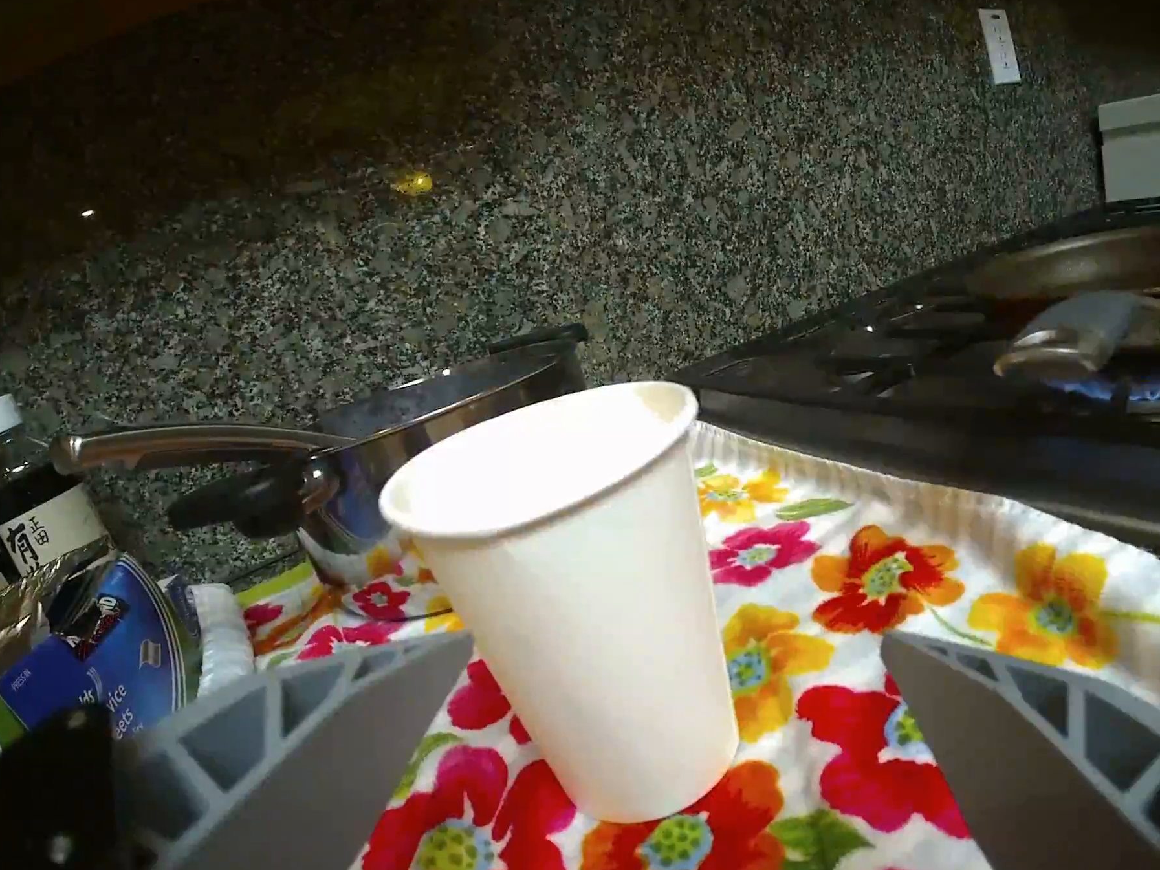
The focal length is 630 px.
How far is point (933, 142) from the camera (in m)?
0.794
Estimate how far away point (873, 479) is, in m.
0.303
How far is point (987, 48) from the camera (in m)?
0.818
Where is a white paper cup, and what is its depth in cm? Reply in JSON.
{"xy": [578, 588], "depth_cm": 13.3}
